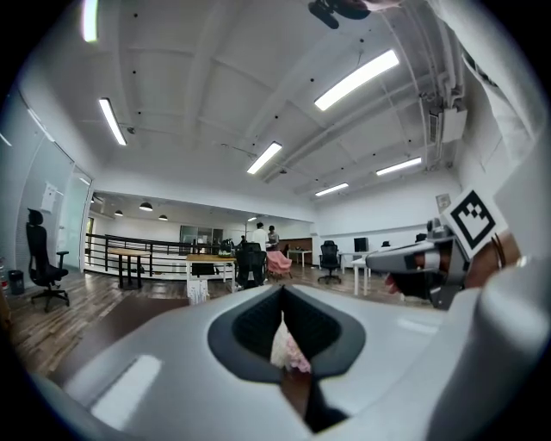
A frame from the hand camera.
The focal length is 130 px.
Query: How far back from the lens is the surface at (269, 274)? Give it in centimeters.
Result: 402.6 centimeters
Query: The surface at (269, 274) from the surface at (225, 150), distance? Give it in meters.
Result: 3.958 meters
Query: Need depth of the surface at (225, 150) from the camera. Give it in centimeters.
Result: 319.7 centimeters
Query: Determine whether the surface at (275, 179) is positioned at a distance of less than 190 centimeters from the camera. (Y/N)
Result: N
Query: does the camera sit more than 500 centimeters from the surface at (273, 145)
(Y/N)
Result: N
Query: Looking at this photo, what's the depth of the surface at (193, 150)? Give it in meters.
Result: 2.998 meters
